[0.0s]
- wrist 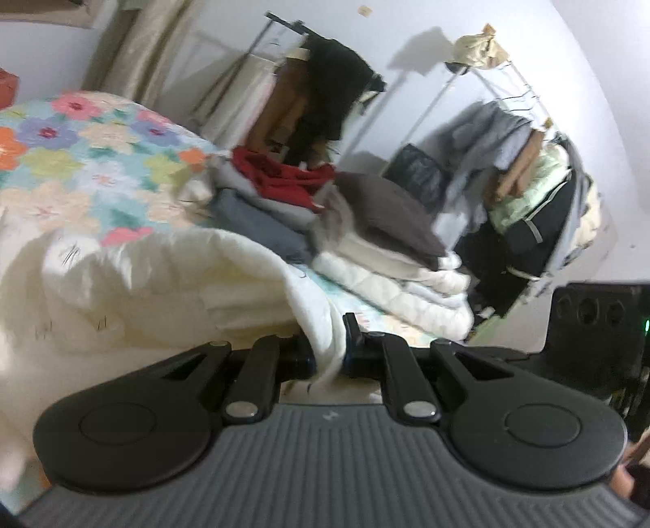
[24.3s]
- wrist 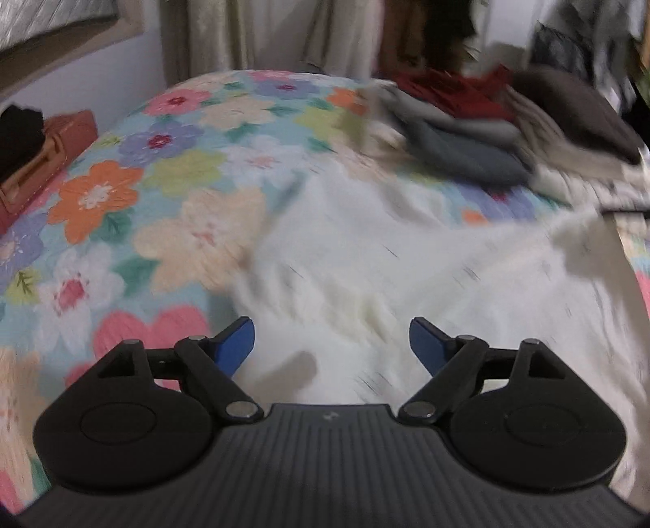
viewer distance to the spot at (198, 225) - 32.0 cm
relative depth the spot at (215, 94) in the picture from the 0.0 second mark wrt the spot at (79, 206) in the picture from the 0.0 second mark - 78.0 cm
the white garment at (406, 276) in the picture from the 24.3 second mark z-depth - 27.5 cm
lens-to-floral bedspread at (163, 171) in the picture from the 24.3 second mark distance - 38.5 cm
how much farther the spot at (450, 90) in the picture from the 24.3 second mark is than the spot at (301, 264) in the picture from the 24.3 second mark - 19.6 cm
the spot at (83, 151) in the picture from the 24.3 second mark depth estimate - 46.0 cm
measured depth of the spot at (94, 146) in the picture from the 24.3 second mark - 42.3 cm
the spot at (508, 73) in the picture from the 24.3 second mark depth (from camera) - 46.4 cm
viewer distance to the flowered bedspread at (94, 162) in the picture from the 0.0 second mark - 43.2 cm
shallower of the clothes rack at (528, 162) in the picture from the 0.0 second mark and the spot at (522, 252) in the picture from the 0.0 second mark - the clothes rack at (528, 162) in the picture from the 0.0 second mark
